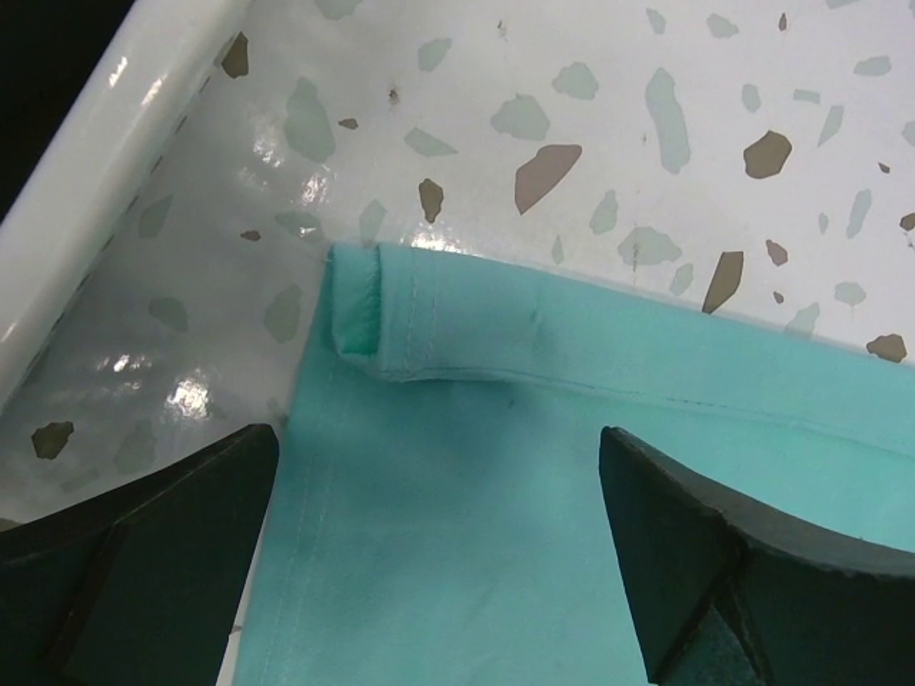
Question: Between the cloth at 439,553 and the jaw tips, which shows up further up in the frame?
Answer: The jaw tips

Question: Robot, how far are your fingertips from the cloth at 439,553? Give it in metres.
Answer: Around 0.055 metres

